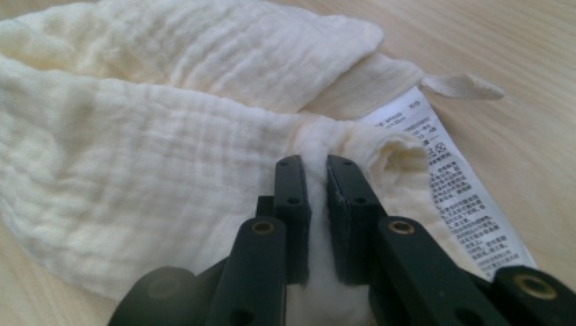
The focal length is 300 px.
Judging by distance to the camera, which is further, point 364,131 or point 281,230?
point 364,131

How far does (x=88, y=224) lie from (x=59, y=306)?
0.035m

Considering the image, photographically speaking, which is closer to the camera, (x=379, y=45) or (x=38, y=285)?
(x=38, y=285)

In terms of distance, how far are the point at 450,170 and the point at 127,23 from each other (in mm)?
176

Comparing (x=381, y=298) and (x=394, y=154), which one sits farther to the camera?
(x=394, y=154)

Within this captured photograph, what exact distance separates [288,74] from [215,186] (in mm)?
62

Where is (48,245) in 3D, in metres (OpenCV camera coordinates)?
(-0.079, 0.027, 0.096)

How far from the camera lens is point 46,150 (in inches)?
4.91

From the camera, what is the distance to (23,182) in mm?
114

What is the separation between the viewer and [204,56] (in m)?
0.146

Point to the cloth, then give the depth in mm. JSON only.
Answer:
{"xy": [155, 156], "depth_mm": 112}

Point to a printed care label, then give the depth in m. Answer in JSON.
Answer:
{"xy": [451, 197], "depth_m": 0.092}

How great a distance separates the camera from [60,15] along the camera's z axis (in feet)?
0.558

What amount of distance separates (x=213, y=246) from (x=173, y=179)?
0.097ft

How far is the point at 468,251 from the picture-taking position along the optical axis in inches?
3.30

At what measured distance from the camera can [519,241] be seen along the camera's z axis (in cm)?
10.0

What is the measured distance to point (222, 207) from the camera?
98 millimetres

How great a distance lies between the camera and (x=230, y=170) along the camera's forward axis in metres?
0.107

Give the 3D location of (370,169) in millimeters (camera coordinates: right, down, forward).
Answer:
(27, 2, 96)
